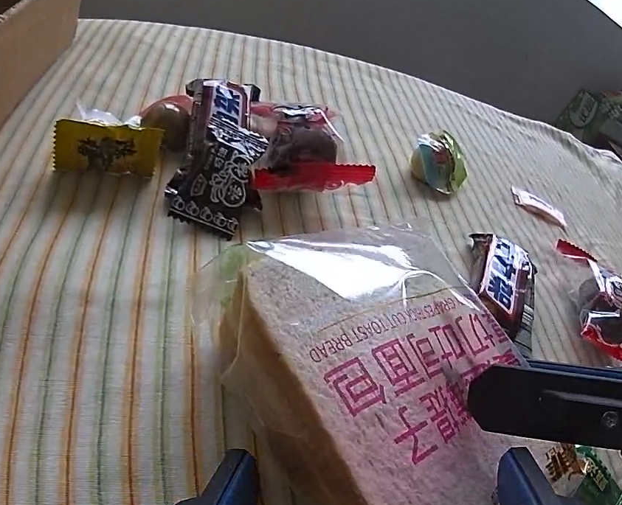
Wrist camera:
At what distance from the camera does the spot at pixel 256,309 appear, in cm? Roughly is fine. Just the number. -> 11
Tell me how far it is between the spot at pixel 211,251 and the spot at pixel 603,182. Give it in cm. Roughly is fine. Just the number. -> 42
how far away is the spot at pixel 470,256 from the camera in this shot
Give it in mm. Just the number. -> 227
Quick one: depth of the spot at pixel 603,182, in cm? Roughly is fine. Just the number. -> 40
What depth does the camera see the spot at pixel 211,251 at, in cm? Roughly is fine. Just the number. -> 17
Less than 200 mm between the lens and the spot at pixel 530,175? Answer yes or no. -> No.
